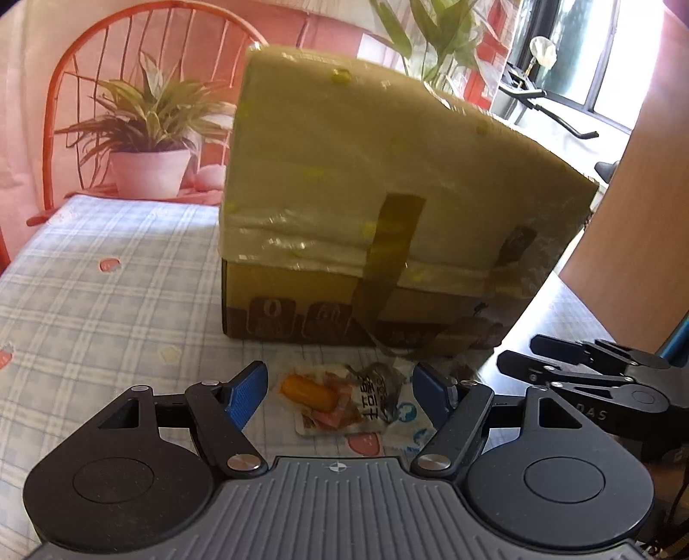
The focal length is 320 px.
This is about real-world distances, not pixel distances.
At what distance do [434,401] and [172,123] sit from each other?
1.644 ft

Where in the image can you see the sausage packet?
[318,398]

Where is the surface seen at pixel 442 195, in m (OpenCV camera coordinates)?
(0.065, -0.060, 0.191)

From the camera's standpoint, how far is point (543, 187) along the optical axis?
194mm

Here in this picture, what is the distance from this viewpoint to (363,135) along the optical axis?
15.9 centimetres

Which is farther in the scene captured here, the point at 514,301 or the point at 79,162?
the point at 79,162

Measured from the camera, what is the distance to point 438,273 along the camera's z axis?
0.23 metres

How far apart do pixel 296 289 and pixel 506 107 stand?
1.46 metres

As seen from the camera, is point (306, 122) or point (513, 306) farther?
point (513, 306)

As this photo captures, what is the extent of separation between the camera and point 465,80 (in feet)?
1.79

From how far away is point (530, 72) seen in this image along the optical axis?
1.30 meters

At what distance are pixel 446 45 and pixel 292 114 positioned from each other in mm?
562

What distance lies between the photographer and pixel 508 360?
21.1 cm

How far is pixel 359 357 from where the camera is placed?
0.906ft

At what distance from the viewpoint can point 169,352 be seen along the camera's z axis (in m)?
0.23

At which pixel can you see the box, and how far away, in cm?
(387,207), 19.2 cm

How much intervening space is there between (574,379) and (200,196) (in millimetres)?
559

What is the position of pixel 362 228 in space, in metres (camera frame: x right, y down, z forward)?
(0.015, -0.039, 0.200)
